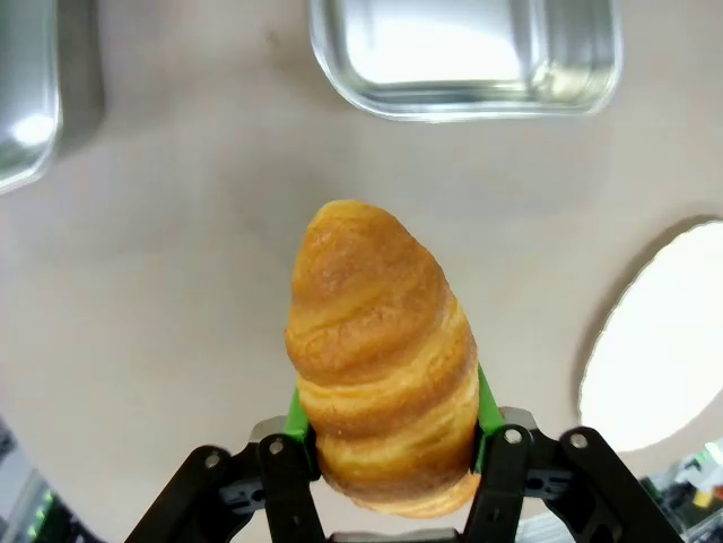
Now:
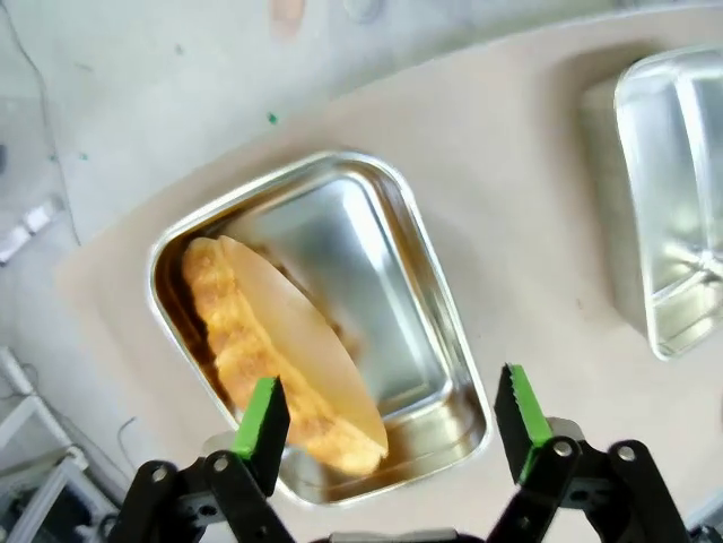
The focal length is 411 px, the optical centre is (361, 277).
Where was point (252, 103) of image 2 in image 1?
out of view
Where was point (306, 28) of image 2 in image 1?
out of view
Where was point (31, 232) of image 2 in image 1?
out of view
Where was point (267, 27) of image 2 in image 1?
out of view
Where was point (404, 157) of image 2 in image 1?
out of view
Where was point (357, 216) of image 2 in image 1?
out of view
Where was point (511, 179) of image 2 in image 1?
out of view
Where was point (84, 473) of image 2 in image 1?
out of view
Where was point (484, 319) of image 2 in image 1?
[155, 40]
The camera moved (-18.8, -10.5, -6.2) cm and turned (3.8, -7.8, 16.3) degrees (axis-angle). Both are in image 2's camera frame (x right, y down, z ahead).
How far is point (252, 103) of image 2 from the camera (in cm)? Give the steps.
Match in image 1: out of view, so can't triangulate
Depth ≈ 98.8 cm
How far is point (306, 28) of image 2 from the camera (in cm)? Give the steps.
Match in image 1: out of view, so can't triangulate
Depth ≈ 92.8 cm
